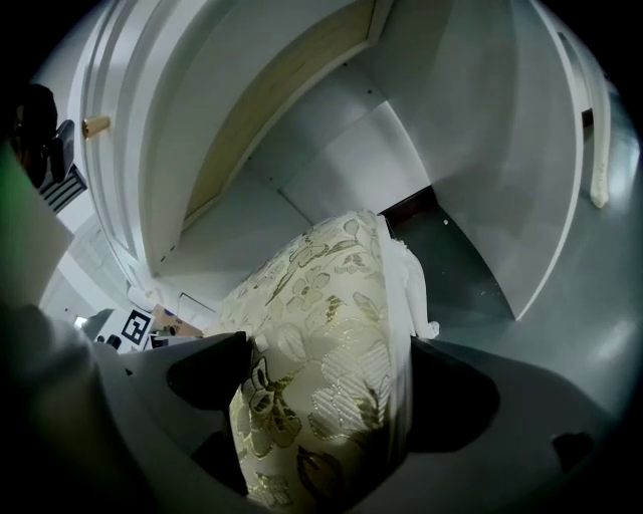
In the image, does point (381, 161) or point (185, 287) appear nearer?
point (185, 287)

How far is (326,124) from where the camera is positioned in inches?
17.81

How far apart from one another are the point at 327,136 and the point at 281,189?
30.7 centimetres

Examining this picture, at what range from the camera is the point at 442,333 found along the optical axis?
357 mm

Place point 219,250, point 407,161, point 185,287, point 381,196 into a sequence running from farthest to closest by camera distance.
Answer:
point 381,196 > point 407,161 > point 219,250 > point 185,287

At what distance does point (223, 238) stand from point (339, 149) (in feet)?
1.723

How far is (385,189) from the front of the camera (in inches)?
23.97

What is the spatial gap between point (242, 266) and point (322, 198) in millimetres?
465

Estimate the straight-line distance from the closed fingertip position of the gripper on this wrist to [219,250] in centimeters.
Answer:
40.8

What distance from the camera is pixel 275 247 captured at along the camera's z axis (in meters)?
0.550

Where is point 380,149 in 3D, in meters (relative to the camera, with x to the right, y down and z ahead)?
(0.223, -0.424, 0.487)

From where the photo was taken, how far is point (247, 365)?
0.278 ft

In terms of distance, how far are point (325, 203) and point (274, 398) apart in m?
0.721

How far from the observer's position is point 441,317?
1.261ft

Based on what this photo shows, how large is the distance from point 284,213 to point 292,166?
20.8 cm

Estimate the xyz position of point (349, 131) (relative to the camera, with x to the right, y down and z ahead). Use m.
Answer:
(0.100, -0.475, 0.459)

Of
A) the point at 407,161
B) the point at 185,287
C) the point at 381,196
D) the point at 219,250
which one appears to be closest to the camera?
the point at 185,287

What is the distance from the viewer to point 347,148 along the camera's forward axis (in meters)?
0.506

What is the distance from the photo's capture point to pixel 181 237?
30.1 centimetres

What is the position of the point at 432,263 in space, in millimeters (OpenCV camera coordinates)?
(417, 16, 501)

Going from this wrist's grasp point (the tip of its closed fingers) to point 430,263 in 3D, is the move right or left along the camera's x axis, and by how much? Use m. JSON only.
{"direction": "right", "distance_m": 0.419}

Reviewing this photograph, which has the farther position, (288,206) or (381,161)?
(288,206)

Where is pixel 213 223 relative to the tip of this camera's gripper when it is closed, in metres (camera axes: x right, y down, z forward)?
(-0.315, -0.160, 0.282)

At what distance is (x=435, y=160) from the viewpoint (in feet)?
1.203

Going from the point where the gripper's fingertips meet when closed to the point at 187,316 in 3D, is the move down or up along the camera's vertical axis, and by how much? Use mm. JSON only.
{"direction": "down", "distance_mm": 91}

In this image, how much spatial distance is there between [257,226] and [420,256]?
2.095 feet

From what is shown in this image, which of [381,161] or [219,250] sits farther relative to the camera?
[381,161]
